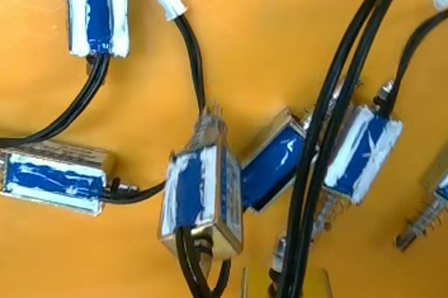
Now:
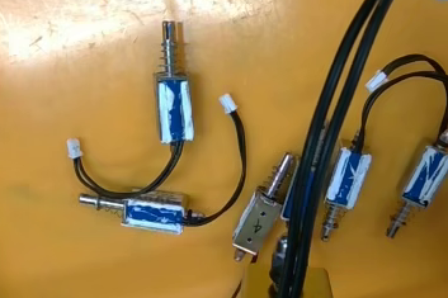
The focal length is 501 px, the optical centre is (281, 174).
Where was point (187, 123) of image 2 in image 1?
[118, 25]
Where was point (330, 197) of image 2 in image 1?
[329, 181]
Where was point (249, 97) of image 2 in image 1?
[226, 4]
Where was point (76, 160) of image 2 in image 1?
out of view
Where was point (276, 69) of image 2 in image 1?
out of view
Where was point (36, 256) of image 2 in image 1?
out of view
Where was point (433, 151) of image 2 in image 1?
out of view
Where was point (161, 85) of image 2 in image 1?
out of view
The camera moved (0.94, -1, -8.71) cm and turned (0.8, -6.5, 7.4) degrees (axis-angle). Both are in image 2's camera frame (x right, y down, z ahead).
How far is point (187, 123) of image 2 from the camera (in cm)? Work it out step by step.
Match in image 1: (118, 25)
Lens distortion: small
Corrected for the turn = (118, 25) rotated by (-0.8, 6.5, -7.4) degrees = (163, 55)
Parallax in y = 55 - 123 = -68 px
Pixels from centre = 55 - 174 = -119 px
Depth = (focal length * move down - pixels from centre * move ahead) / parallax = (501 * (-1) - (-119) * (-8.71)) / (-68) = (-501 - 1036.49) / (-68) = -1537.49 / (-68) = 22.6 cm
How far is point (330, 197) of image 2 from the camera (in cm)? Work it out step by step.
Match in image 1: (329, 181)
Lens distortion: small
Corrected for the turn = (329, 181) rotated by (-0.8, 6.5, -7.4) degrees = (388, 178)
Parallax in x = 388 - 330 = 58 px
Pixels from centre = 388 - 281 = 107 px
Depth = (focal length * move right - pixels from centre * move ahead) / parallax = (501 * 0.94 - 107 * (-8.71)) / 58 = (470.94 - (-931.97)) / 58 = 1402.91 / 58 = 24.2 cm
